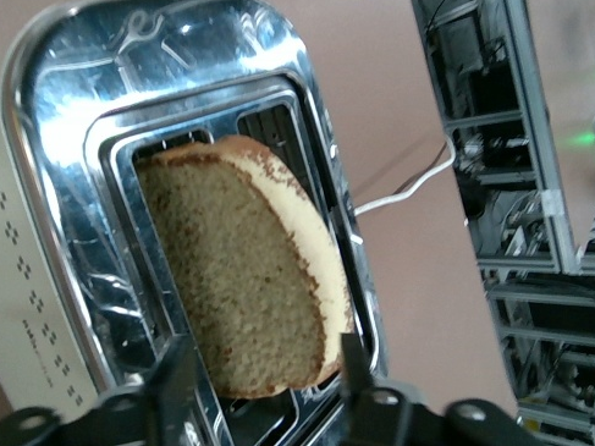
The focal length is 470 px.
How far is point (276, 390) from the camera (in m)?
0.185
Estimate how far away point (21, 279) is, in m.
0.169
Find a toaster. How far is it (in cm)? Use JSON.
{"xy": [53, 109], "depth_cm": 14.5}
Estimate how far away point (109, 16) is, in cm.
16.1
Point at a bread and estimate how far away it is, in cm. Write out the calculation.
Position in the image: (248, 280)
Endpoints: (211, 143), (301, 389)
Size in the image = √((301 − 211)² + (389 − 143)²) = 262 px
Real size ≈ 9.8 cm
Depth = focal length × real size / size in the image = 470 × 9.8 / 262 = 17.6 cm
